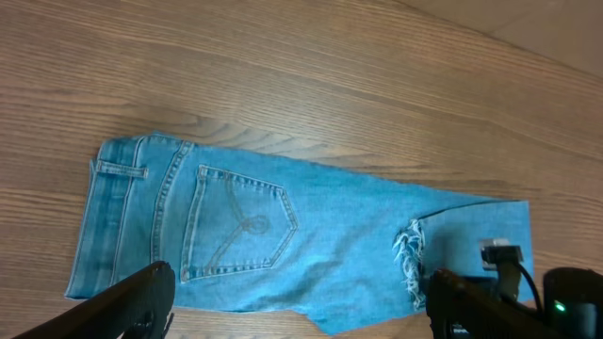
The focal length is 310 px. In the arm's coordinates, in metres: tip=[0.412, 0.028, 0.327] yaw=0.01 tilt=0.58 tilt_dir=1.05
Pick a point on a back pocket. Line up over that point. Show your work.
Back pocket: at (241, 224)
Going straight down, the gripper lands at: (224, 202)
Error right in the picture ≈ 0.024 m
Error up in the picture ≈ -0.030 m
Picture right, in the arm's axes = (cos(yaw), sin(yaw)) = (cos(0.01), sin(0.01)) = (1.000, 0.010)
Picture up, in the arm's axes = (-sin(yaw), cos(yaw)) = (-0.010, 1.000)
Move = error right · picture right + error up · picture up = 0.024 · (1.000, 0.010) + (-0.030) · (-0.010, 1.000) = (0.024, -0.030) m
New position = tip + move = (0.412, 0.028) + (0.024, -0.030) = (0.436, -0.002) m
Length of the move = √(0.024² + (-0.030)²) = 0.038 m
Lined up before the move (within 0.02 m)? 0.038 ≥ 0.02, so no
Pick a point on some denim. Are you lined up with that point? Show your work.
Denim: at (284, 234)
Going straight down, the gripper lands at: (224, 202)
Error right in the picture ≈ 0.084 m
Error up in the picture ≈ -0.046 m
Picture right, in the arm's axes = (cos(yaw), sin(yaw)) = (cos(0.01), sin(0.01)) = (1.000, 0.010)
Picture up, in the arm's axes = (-sin(yaw), cos(yaw)) = (-0.010, 1.000)
Move = error right · picture right + error up · picture up = 0.084 · (1.000, 0.010) + (-0.046) · (-0.010, 1.000) = (0.084, -0.045) m
New position = tip + move = (0.412, 0.028) + (0.084, -0.045) = (0.496, -0.017) m
Length of the move = √(0.084² + (-0.045)²) = 0.095 m
Lined up (within 0.02 m)? 0.095 ≥ 0.02, so no
